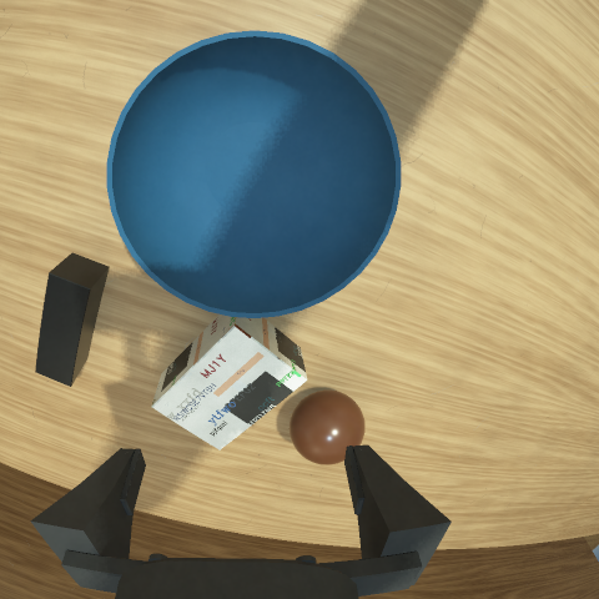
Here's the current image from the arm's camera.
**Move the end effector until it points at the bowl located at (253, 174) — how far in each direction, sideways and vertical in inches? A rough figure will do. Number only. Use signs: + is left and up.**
0, 3

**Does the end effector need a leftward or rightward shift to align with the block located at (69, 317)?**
left

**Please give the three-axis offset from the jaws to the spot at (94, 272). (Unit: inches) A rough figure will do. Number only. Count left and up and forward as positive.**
4, 1, 5

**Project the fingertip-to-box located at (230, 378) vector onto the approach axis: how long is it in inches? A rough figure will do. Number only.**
4

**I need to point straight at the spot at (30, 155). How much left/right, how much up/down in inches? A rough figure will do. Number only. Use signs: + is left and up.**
6, 4

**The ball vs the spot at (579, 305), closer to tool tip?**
ball

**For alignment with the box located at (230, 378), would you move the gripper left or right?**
left

